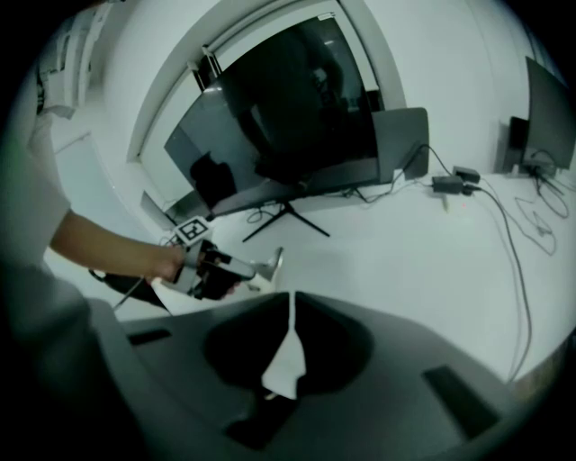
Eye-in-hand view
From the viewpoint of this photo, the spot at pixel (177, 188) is 102 cm away.
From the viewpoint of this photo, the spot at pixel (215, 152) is 33 cm away.
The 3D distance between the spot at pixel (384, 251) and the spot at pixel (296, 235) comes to 25 cm.
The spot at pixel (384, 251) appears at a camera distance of 26 cm.
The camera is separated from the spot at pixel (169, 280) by 20 cm.
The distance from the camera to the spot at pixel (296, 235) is 42 cm.
